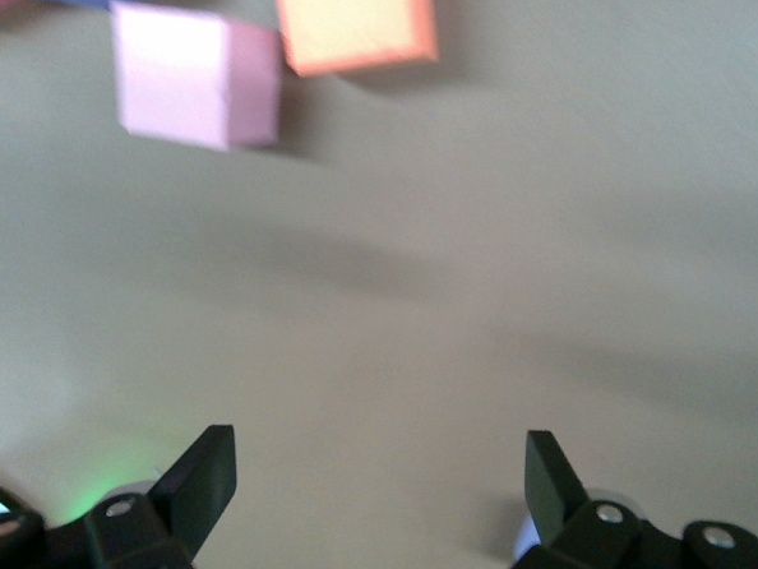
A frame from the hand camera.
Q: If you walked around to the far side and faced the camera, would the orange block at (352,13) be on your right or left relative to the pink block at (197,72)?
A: left
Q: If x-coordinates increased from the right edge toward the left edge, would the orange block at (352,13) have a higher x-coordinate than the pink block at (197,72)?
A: no
